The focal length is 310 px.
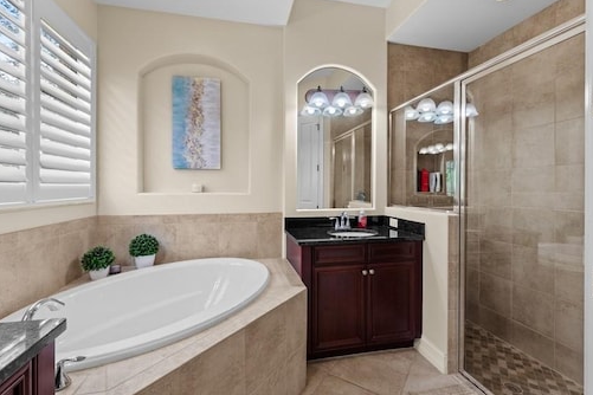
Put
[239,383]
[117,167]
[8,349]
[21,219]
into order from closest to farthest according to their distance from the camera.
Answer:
1. [8,349]
2. [239,383]
3. [21,219]
4. [117,167]

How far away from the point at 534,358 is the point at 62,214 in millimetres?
3234

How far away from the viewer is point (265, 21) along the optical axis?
257cm

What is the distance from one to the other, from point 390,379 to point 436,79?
8.41ft

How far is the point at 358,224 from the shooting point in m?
2.72

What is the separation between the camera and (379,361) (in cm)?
215

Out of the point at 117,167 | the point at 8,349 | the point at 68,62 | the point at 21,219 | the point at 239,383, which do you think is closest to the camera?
the point at 8,349

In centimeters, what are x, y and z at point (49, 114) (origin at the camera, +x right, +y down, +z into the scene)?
(-146, -49, 183)

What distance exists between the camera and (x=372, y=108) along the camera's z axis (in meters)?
2.80

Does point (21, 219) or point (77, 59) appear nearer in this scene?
point (21, 219)

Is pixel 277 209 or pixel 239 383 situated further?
pixel 277 209

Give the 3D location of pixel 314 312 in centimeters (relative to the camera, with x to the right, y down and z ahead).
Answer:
(12, 77, 209)

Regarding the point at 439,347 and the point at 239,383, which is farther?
the point at 439,347

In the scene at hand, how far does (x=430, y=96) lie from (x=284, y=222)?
61.4 inches

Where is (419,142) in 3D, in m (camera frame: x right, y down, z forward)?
(1.03, -0.46, 2.60)

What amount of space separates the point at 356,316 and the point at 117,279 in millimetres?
1628

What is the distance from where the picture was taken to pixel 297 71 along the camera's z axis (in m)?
2.64

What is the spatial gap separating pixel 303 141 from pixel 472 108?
1275mm

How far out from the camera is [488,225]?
6.97 feet

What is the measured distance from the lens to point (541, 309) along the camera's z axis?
6.82 ft

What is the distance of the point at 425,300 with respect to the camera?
2.27m

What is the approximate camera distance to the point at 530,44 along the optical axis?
5.35 ft

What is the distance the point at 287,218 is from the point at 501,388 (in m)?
1.79
